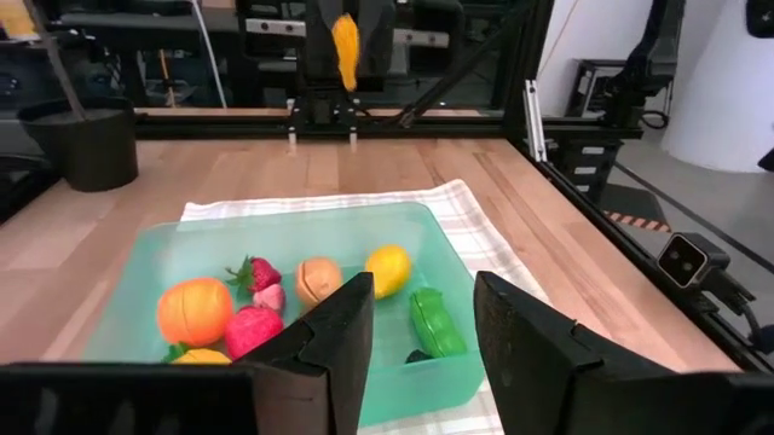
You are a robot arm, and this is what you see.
Panning which way, right or left, would bring the strawberry at (258, 277) through the centre of the view before it exits?
Left
In a horizontally flipped copy of this photo, which side of the lemon at (387, 268) would the strawberry at (258, 277) be on: left or right?
Right
